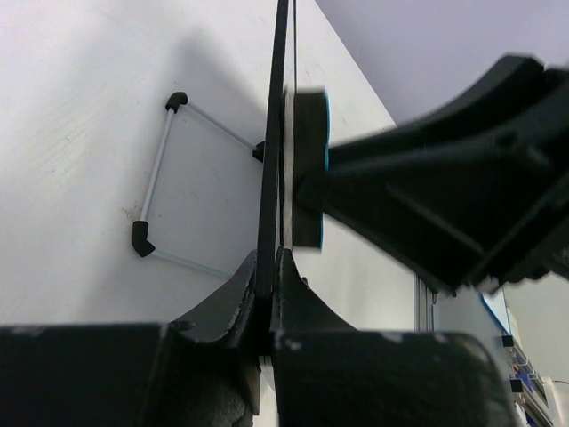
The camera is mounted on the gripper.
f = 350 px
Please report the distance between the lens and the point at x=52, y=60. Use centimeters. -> about 24.2 cm
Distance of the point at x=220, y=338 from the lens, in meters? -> about 0.063 m
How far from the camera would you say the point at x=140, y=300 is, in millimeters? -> about 236 mm
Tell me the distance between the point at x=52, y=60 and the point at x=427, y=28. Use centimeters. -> about 70.7 cm
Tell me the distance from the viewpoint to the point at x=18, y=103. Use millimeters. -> about 216 mm
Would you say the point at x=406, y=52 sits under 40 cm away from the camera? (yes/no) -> no
